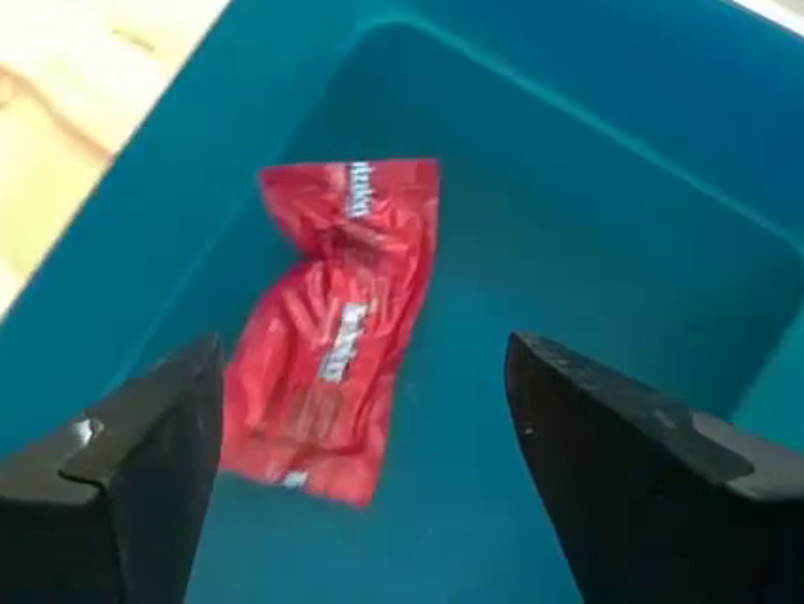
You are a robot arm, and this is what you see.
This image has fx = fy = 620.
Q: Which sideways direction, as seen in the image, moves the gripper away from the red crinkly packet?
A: right
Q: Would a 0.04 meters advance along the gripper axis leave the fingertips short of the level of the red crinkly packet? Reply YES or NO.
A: YES
